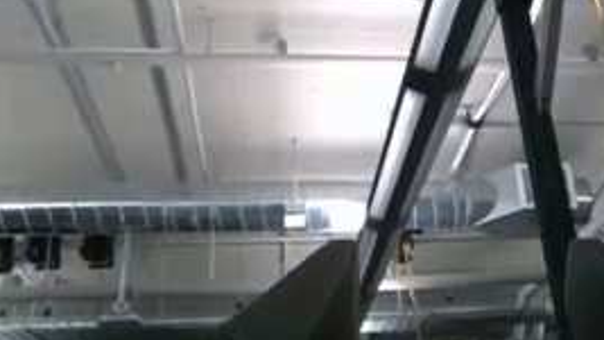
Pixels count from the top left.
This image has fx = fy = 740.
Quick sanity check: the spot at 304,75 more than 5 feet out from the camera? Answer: Yes
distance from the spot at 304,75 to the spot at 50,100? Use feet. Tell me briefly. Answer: Around 2.9 feet, point to point.
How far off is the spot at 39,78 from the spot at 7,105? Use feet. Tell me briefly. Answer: Looks like 0.8 feet.
